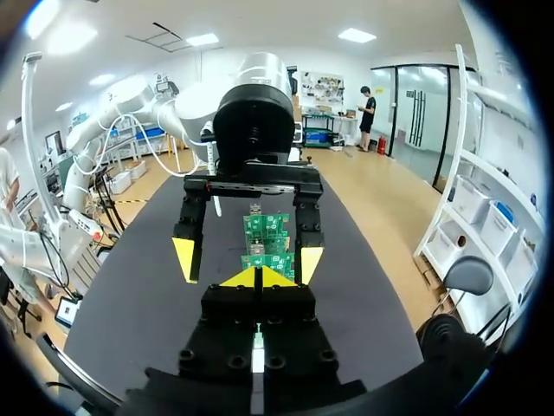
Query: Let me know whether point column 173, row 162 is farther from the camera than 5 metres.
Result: nope
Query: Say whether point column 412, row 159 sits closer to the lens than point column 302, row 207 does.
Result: nope
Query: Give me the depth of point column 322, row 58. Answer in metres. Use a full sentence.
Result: As far as I can tell, point column 322, row 58 is 3.01 metres from the camera.
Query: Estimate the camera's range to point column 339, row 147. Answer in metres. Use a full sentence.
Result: The estimated depth of point column 339, row 147 from the camera is 3.62 metres.
